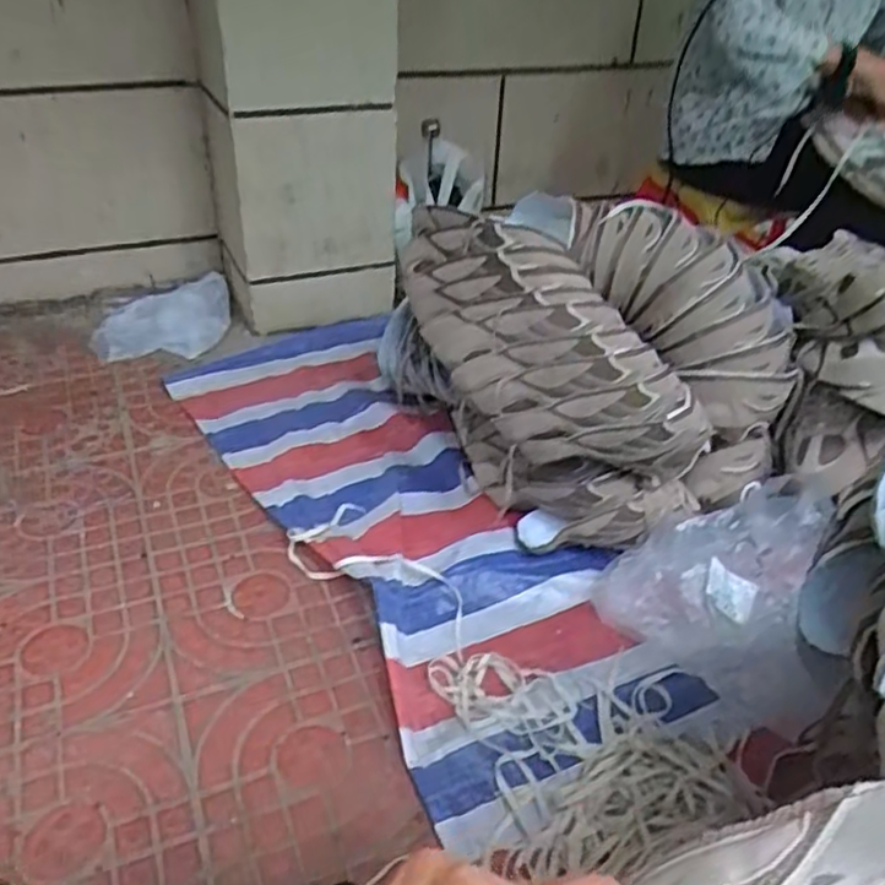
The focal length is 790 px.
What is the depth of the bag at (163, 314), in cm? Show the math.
Opposite edges: (91, 347), (230, 299)
Actual size ≈ 28.3 cm
Size in pixels = √((230 - 91)² + (347 - 299)²) = 147 px
Distance from the camera = focal length × actual size / size in pixels = 790 × 28.3 / 147 = 152.1 cm
